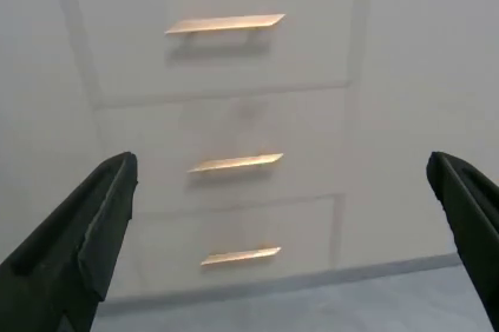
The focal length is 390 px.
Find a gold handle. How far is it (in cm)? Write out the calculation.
Position in the image: (238, 22)
Edges: (170, 27), (280, 20)
Size in the image = sqrt((280 - 170)**2 + (27 - 20)**2) = 110 px
True size ~ 16.6 cm
Distance from the camera = focal length * true size / size in the image = 390 * 16.6 / 110 = 58.9 cm
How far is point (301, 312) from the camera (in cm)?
92.1
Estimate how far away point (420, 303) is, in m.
0.944
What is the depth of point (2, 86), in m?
0.571
